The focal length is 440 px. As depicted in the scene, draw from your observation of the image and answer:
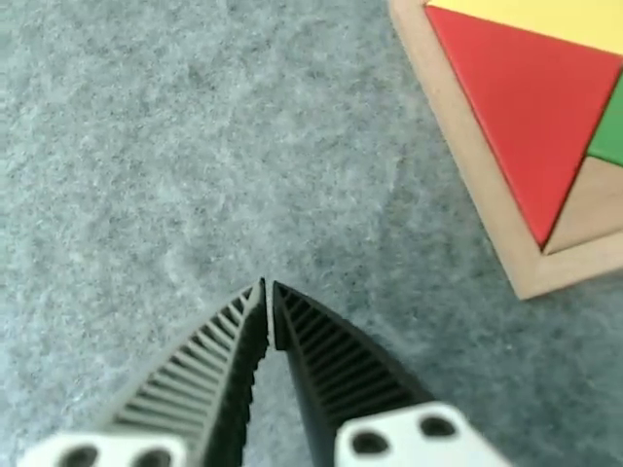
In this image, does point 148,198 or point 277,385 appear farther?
point 148,198

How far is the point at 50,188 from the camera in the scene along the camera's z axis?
0.195 meters

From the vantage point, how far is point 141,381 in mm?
90

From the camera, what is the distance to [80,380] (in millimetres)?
171

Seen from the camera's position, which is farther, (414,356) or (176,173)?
(176,173)

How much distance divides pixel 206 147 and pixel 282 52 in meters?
0.051

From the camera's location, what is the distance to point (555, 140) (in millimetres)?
142

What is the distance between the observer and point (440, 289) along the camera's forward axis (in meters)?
0.147

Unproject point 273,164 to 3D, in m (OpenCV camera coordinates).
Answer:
(-0.014, -0.028, 0.173)

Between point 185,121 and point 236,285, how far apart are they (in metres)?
0.076

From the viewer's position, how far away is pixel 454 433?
0.073 metres

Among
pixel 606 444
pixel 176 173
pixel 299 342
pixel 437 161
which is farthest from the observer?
pixel 176 173

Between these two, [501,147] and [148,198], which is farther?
[148,198]

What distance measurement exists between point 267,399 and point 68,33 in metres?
0.199

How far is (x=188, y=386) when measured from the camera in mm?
88

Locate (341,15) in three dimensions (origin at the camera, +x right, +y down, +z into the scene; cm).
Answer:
(1.3, -9.1, 18.2)

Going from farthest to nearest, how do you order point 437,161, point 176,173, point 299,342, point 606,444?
1. point 176,173
2. point 437,161
3. point 606,444
4. point 299,342

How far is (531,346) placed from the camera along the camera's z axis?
0.137m

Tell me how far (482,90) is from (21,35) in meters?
0.227

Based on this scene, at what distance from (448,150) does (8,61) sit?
222 millimetres

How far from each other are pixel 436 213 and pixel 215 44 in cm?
12.2

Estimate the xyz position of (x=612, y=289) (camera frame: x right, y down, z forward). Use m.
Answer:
(0.094, 0.017, 0.136)

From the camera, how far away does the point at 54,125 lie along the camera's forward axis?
0.671ft
